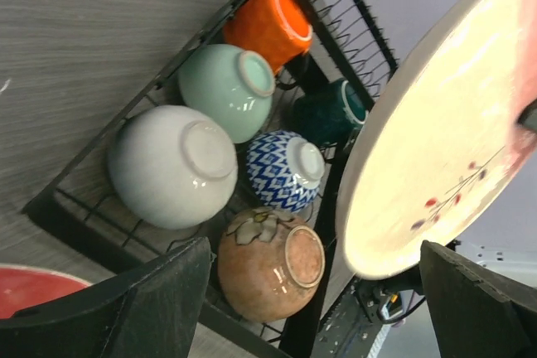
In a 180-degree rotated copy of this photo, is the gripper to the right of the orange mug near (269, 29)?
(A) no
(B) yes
A

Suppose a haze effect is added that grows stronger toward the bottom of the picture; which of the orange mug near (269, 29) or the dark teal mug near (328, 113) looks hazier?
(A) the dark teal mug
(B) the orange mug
A

